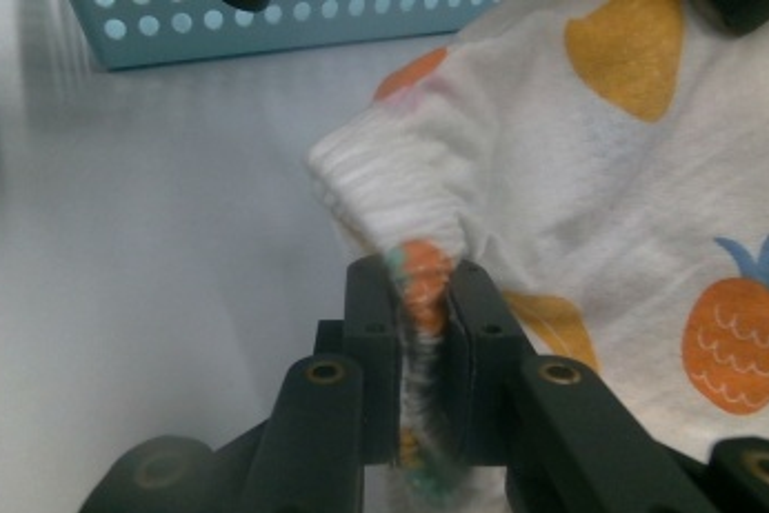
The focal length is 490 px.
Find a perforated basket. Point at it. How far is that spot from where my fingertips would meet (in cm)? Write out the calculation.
Where the fingertips would meet: at (406, 294), depth: about 11.2 cm
Perforated basket: at (141, 32), depth: about 22.8 cm
Ahead = object depth - fingertip depth = 22.8 - 11.2 = 11.6 cm
Right of the fingertips: about -11.7 cm
Down from the fingertips: about -11.8 cm
Straight-line distance = sqrt(ahead^2 + right^2 + down^2) = sqrt(11.6^2 + (-11.7)^2 + (-11.8)^2) = 20.3 cm
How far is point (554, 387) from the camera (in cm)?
6.5
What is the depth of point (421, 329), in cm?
8.8
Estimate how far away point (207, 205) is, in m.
0.201
